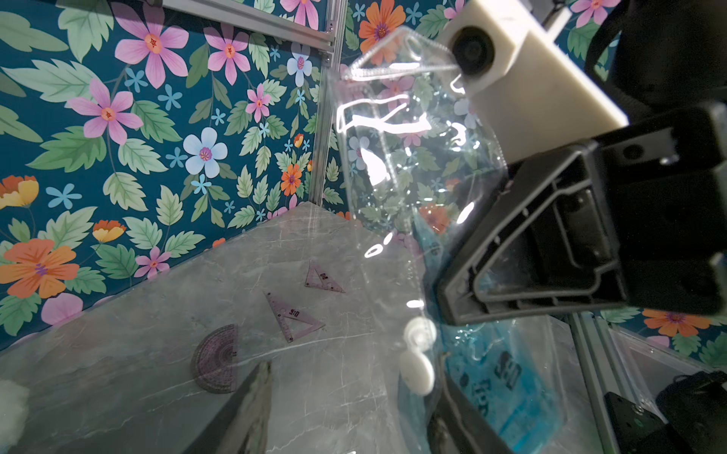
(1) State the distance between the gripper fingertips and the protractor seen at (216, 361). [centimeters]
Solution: 34.5 centimeters
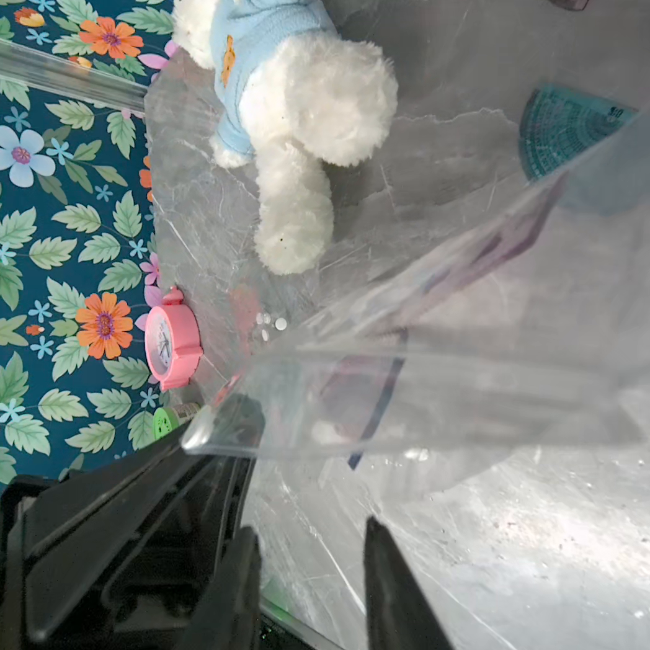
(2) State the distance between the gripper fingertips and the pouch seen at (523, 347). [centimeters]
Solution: 23.5 centimeters
